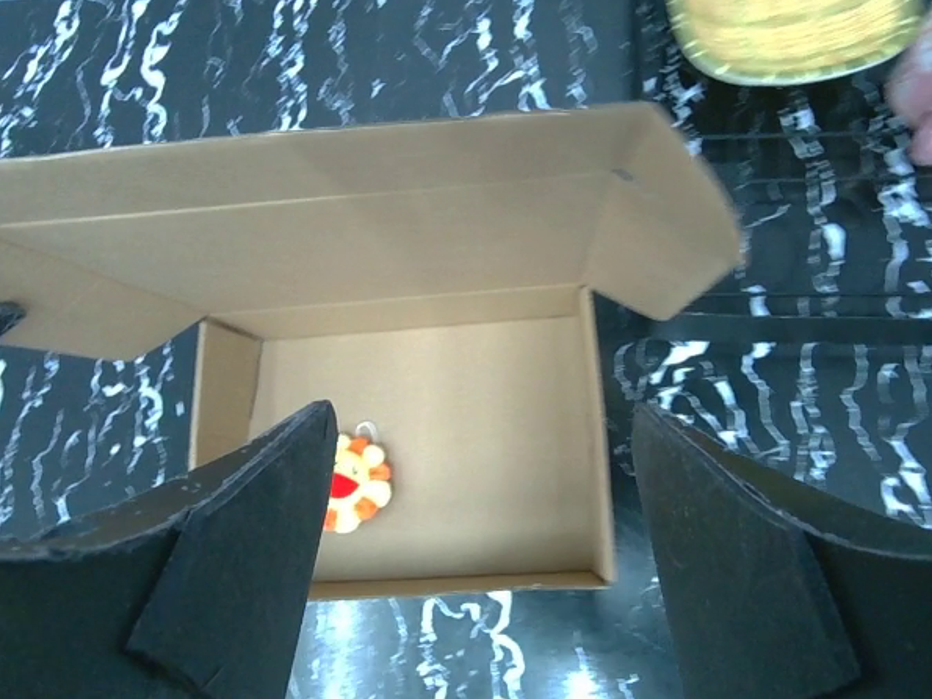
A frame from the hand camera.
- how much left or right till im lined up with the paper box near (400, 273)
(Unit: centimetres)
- Roughly 4.5 cm to the left for the paper box.
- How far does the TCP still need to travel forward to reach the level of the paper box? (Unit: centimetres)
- I'd say 15.6 cm.
